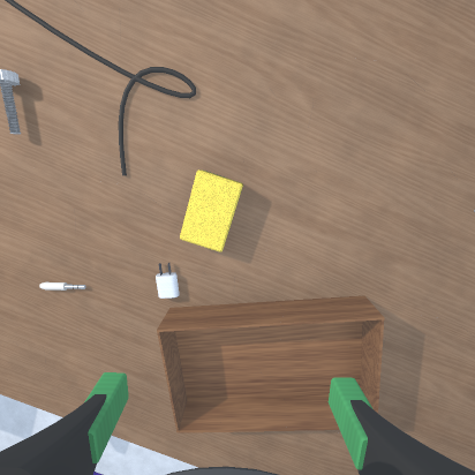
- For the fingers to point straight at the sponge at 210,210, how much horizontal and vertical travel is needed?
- The offset is 25 millimetres to the left and 38 millimetres up.
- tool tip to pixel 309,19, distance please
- That's about 391 millimetres.
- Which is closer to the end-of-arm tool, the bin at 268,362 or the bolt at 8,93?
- The bin is the nearer one.
